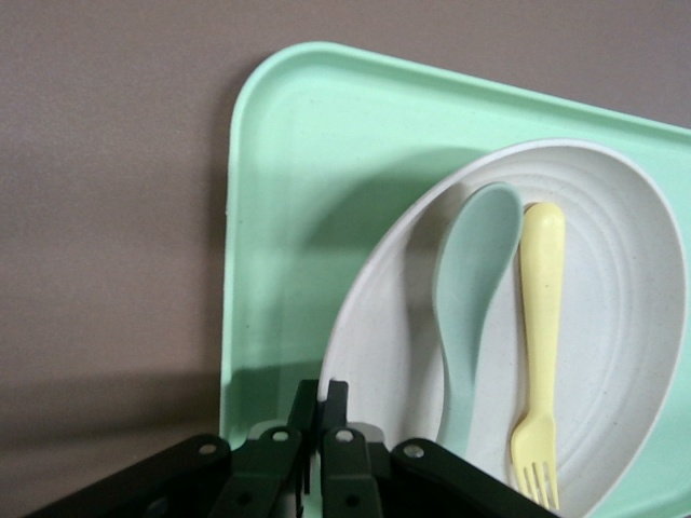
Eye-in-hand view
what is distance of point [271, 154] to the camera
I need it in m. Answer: 0.149
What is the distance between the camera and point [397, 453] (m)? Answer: 0.110
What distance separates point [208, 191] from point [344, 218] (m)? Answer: 0.051
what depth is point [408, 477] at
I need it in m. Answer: 0.105
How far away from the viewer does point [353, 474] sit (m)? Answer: 0.095
